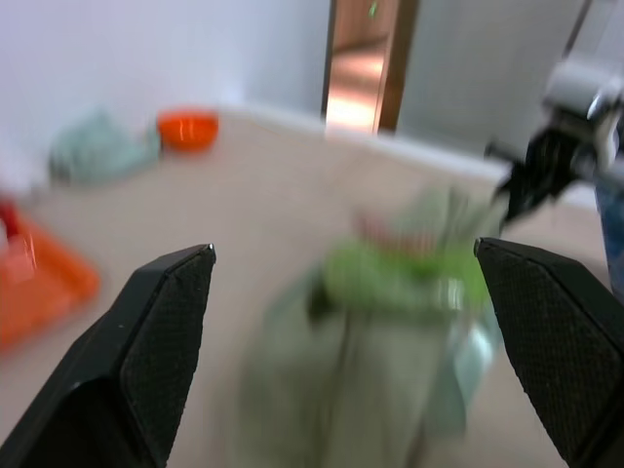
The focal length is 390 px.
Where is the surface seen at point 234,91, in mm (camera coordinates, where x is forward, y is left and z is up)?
(902, 187, 333)

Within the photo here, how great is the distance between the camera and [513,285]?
8.6cm

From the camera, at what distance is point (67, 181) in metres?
0.55

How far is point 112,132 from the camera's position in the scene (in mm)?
616

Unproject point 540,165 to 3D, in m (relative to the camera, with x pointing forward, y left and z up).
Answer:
(0.313, -0.185, 0.055)

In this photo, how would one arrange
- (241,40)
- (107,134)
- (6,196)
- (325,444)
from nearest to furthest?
(325,444), (6,196), (107,134), (241,40)

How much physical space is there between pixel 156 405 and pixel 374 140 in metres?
0.81

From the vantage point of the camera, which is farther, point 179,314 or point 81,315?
point 81,315

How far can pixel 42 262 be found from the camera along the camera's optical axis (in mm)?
405

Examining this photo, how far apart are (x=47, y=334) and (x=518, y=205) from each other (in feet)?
1.39

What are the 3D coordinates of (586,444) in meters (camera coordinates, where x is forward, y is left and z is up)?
(0.063, -0.045, -0.035)

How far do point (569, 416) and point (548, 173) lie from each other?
0.965ft

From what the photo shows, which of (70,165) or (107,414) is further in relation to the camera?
(70,165)

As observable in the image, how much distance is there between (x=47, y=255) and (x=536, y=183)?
47.9cm

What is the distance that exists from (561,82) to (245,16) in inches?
29.92

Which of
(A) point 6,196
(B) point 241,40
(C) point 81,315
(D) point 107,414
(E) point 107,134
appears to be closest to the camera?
(D) point 107,414

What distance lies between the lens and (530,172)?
0.32 m

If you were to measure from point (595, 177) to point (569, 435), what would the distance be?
306 mm

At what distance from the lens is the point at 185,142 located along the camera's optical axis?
64.1 cm

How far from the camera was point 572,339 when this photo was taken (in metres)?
0.07

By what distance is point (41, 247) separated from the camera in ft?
1.35

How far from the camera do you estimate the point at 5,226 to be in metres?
0.44

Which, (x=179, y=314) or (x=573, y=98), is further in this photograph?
(x=573, y=98)
